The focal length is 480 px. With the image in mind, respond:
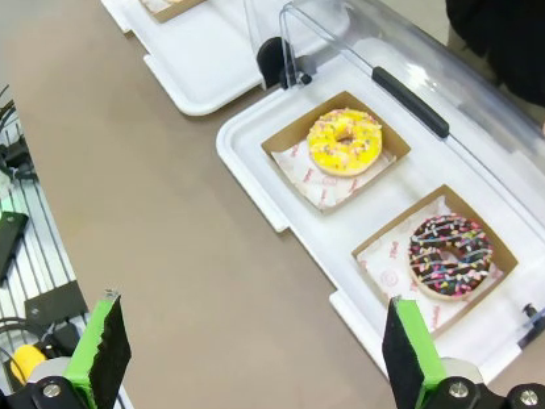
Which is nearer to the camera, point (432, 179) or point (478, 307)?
point (478, 307)

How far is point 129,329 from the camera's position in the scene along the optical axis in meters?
0.550

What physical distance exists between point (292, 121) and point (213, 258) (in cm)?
20.0

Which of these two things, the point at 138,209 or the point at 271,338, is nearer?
the point at 271,338

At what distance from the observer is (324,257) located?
21.48 inches

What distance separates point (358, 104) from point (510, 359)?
0.365 metres

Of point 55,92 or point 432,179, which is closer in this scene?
point 432,179

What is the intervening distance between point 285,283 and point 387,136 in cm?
22.3

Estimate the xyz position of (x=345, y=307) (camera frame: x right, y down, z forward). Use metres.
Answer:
(0.078, 0.109, 0.499)

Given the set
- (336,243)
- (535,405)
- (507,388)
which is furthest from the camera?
(336,243)

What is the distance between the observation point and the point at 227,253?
1.903ft

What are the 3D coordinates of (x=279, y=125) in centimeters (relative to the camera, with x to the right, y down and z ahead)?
(1.0, -10.6, 63.9)

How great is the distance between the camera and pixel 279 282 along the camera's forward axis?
1.810 ft

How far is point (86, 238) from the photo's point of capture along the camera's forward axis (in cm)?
62.1

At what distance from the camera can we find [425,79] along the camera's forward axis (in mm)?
438

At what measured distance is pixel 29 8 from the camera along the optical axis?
240.6cm

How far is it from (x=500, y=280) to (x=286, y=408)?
0.266 metres

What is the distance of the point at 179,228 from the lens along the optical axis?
607mm

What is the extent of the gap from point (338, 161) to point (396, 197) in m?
0.084

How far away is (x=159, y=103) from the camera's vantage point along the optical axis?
28.21 inches

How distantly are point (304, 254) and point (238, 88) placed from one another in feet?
0.859

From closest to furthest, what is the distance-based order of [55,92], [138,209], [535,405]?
[535,405]
[138,209]
[55,92]

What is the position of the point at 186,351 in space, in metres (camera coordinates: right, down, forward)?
(-0.097, 0.171, 0.529)
